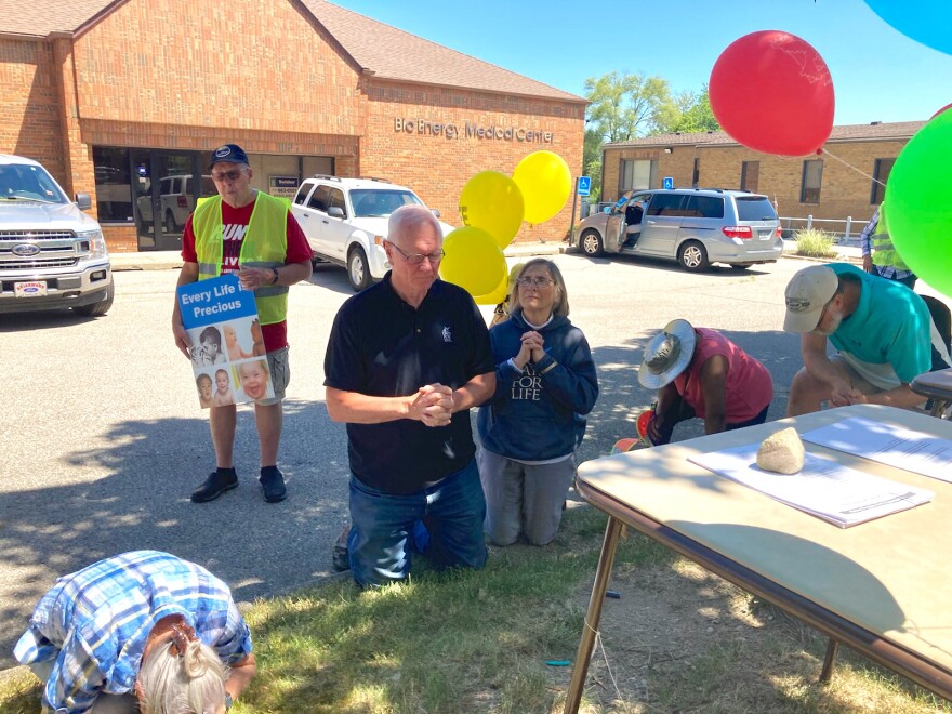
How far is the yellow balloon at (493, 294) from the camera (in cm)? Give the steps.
Endpoints: (474, 299), (508, 269)
Real span ≈ 26.9 cm
Span in pixels = √((508 − 474)² + (299 − 269)²) = 45 px
Focal length ≈ 730 px
Depth = focal length × real span ÷ span in pixels = 730 × 26.9 ÷ 45 = 436.4 cm
